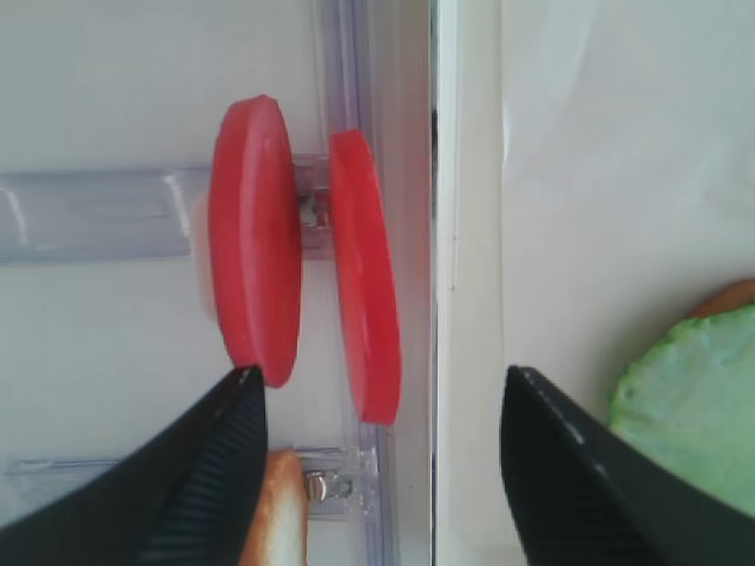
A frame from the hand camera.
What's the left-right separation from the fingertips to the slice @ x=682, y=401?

Just about 11 cm right.

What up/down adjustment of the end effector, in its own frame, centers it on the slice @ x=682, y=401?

Go 6 cm down.

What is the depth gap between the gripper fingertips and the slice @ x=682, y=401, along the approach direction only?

I'd say 8 cm.

